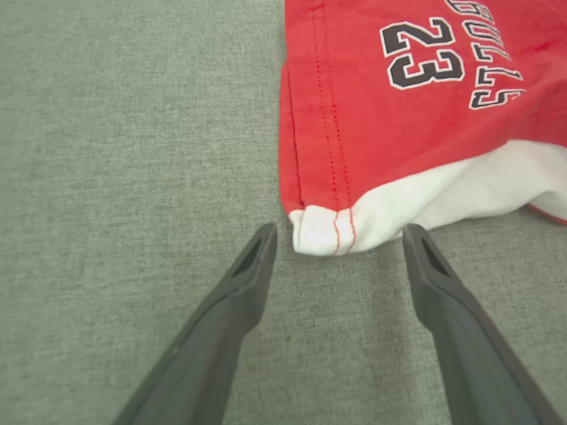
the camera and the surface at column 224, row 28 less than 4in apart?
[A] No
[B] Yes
A
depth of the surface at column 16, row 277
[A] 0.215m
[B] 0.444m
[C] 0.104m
C
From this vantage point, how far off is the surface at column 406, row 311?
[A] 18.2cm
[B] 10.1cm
B
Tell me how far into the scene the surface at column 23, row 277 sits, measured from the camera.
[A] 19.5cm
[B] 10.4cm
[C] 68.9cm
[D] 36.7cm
B
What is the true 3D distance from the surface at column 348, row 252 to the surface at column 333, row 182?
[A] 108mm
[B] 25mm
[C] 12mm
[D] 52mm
B
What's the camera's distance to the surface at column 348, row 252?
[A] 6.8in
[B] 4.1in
B
